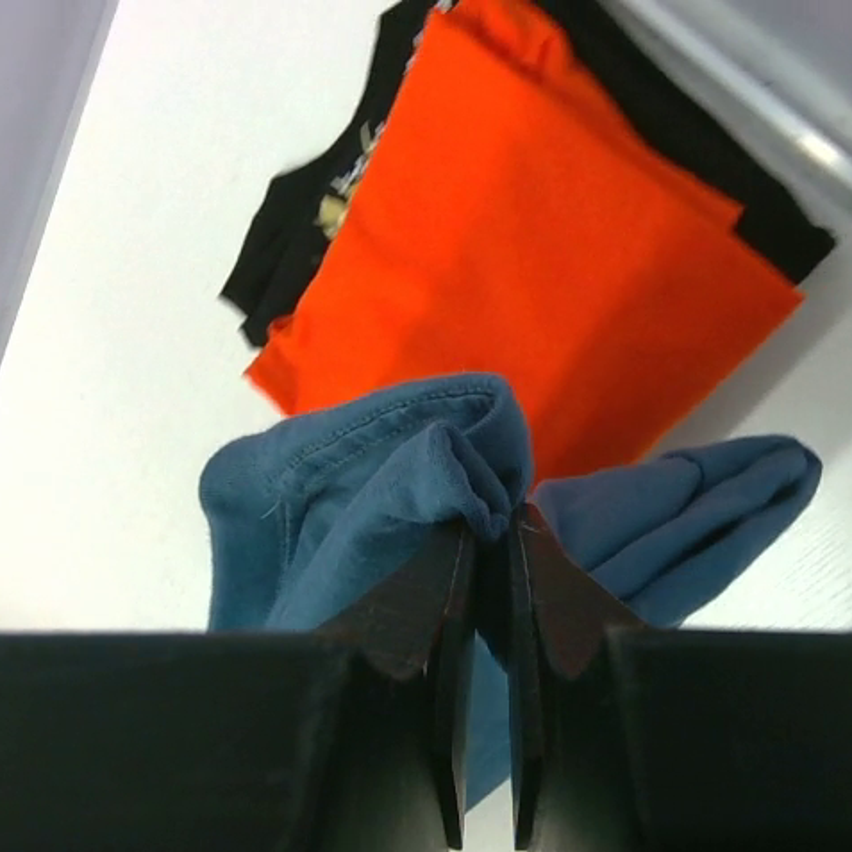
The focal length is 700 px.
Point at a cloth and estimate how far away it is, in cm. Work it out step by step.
Pixel: (547, 267)
Edge pixels: (370, 169), (647, 448)
Size in pixels = sqrt((647 - 370)^2 + (448 - 169)^2) = 393 px
Real size ≈ 19.4 cm
Depth = focal length * real size / size in pixels = 700 * 19.4 / 393 = 34.6 cm
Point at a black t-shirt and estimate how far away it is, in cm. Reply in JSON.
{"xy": [300, 215], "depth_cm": 41.4}
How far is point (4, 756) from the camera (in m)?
0.028
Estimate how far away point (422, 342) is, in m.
0.354
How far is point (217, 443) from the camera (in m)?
0.507
